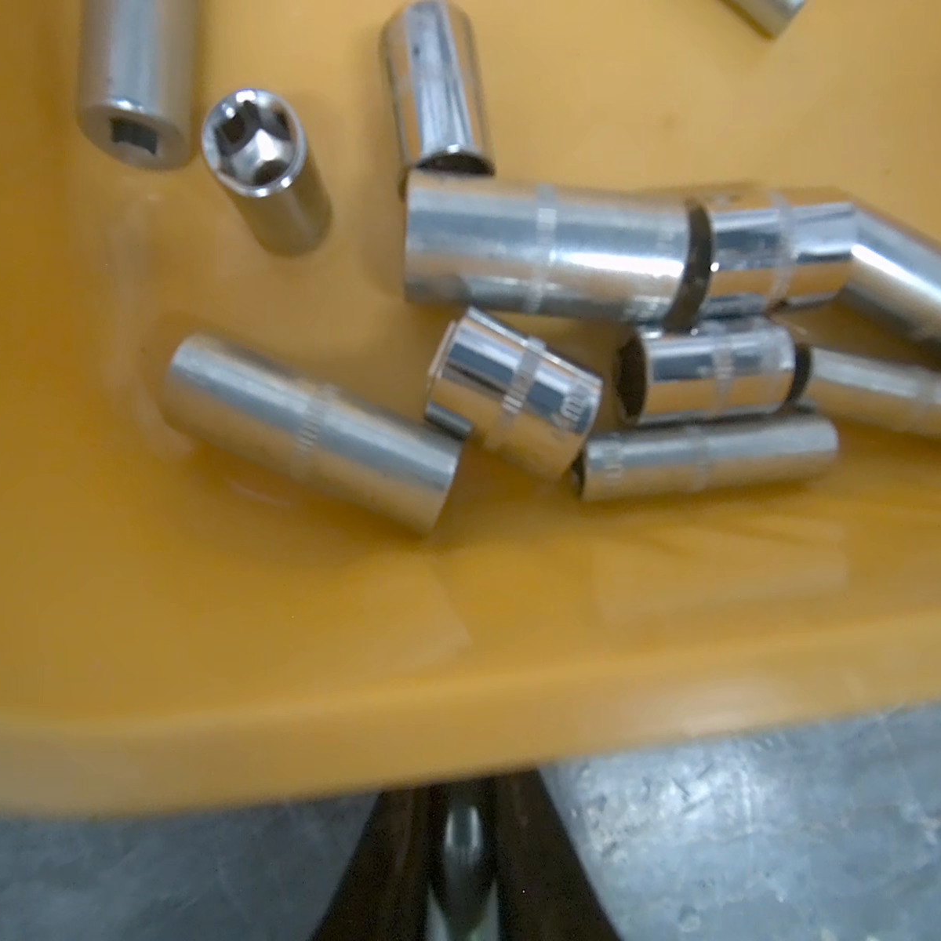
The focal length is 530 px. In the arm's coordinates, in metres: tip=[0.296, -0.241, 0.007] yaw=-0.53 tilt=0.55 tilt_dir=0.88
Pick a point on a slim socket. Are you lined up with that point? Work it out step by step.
Slim socket: pixel (237, 400)
Going straight down, the gripper lands at: (460, 774)
Gap right in the image: about -0.036 m
Gap up in the image: about 0.060 m
Image right, in the arm's axes = (cos(yaw), sin(yaw)) = (cos(-0.53), sin(-0.53)) = (0.863, -0.506)
Image up, in the arm's axes = (-sin(yaw), cos(yaw)) = (0.506, 0.863)
Move = gap right * image right + gap up * image up = -0.036 * (0.863, -0.506) + 0.060 * (0.506, 0.863) = (-0.001, 0.070) m
New position = tip + move = (0.296, -0.241) + (-0.001, 0.070) = (0.295, -0.171) m
Distance to move = sqrt((-0.001)^2 + 0.070^2) = 0.070 m
Lined up (within 0.02 m)? 0.070 >= 0.02, so no
